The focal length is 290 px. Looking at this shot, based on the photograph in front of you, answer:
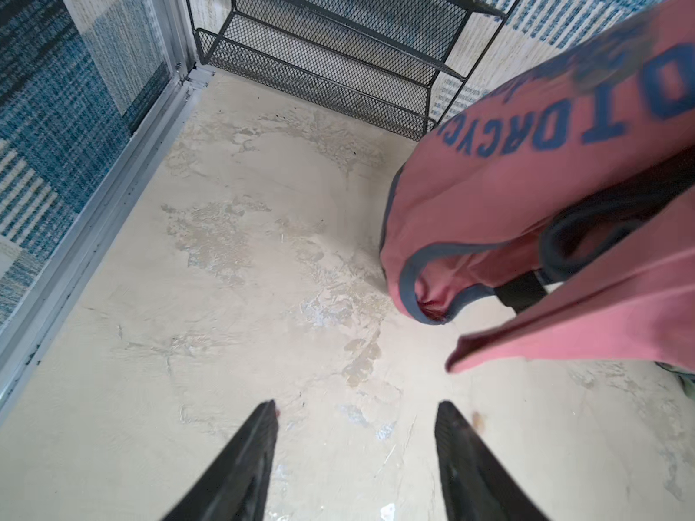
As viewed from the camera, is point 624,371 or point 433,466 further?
point 624,371

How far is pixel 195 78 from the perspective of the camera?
0.493 m

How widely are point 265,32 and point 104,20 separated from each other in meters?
0.195

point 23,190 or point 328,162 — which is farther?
point 328,162

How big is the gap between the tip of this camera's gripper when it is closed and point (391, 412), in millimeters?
289

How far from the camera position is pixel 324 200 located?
17.52 inches

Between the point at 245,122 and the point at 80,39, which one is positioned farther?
the point at 245,122

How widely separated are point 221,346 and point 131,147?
32.7 cm

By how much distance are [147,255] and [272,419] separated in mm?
345

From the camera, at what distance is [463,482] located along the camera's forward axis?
7.3 centimetres

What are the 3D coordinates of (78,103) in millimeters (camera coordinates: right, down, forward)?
(-320, -176, 354)

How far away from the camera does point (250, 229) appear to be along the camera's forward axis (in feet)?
1.310

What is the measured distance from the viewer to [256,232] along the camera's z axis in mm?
399

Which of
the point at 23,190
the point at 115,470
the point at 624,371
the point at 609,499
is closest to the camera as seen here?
the point at 115,470

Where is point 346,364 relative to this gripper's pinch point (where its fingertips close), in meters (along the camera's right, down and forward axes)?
(-0.004, 0.071, 0.266)

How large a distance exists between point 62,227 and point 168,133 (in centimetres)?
17.7

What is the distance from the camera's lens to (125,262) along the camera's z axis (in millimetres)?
349

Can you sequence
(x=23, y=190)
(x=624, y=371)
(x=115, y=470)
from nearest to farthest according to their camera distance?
(x=115, y=470), (x=23, y=190), (x=624, y=371)

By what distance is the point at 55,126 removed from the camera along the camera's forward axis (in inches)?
13.15

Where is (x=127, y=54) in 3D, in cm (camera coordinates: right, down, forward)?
(-30.6, -26.9, 41.0)

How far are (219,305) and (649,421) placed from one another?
2.085 feet

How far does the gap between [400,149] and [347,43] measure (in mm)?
178

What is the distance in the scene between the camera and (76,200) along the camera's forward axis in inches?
15.42

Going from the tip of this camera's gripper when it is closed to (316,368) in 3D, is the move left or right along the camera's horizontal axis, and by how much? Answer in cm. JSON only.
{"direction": "left", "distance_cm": 3.9}

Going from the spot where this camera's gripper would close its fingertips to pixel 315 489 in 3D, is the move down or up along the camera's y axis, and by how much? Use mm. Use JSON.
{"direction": "down", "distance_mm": 172}

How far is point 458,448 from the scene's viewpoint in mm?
75

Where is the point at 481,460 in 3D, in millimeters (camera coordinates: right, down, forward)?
(31, 43, 67)
